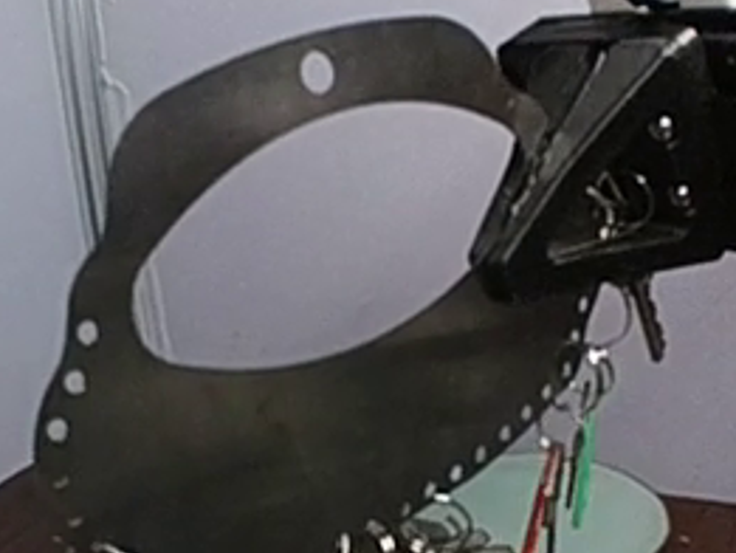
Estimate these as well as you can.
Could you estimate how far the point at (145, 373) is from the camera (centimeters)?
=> 18.3cm
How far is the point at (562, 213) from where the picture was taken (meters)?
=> 0.240m
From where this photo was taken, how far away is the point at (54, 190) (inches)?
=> 35.5in
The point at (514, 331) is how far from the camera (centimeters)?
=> 24.5cm
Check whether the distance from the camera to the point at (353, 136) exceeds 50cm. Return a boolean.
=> true
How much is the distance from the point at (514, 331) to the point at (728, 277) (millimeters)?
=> 526mm
